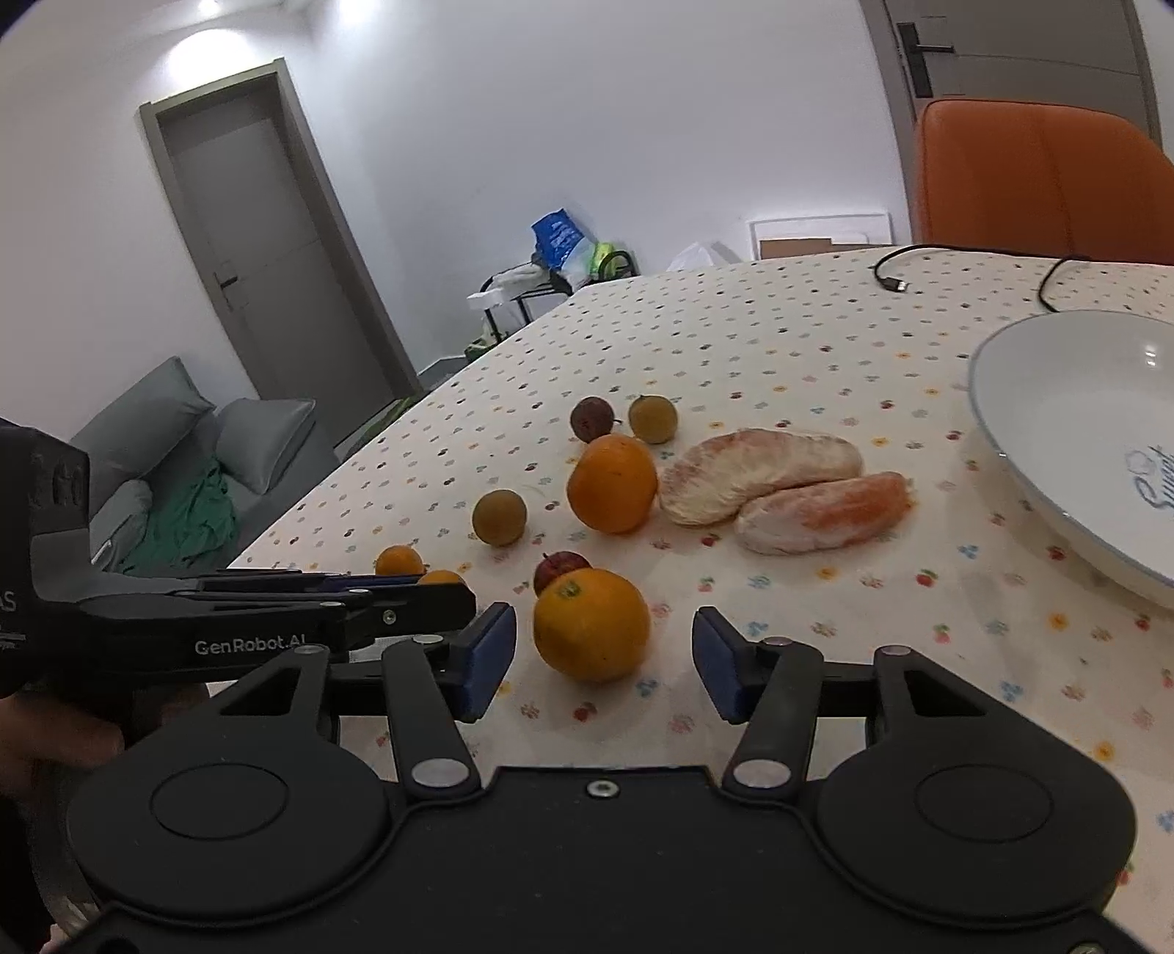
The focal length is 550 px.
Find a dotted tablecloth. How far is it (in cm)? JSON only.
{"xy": [807, 352], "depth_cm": 32.4}
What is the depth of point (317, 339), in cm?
241.9
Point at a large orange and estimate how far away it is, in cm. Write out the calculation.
Pixel: (613, 483)
Opposite edges: (598, 531), (628, 436)
Size in pixels = √((628 − 598)² + (531 − 436)²) = 100 px
Actual size ≈ 4.2 cm
Depth = focal length × actual size ÷ size in pixels = 550 × 4.2 ÷ 100 = 23.1 cm
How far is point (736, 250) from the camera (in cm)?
170.2
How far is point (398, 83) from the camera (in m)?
1.811
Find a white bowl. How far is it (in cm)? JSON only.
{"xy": [1028, 439], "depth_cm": 17.9}
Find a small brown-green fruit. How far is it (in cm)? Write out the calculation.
Pixel: (499, 517)
Opposite edges: (499, 489), (499, 547)
Size in pixels = 547 − 489 = 58 px
Actual size ≈ 2.7 cm
Depth = focal length × actual size ÷ size in pixels = 550 × 2.7 ÷ 58 = 25.6 cm
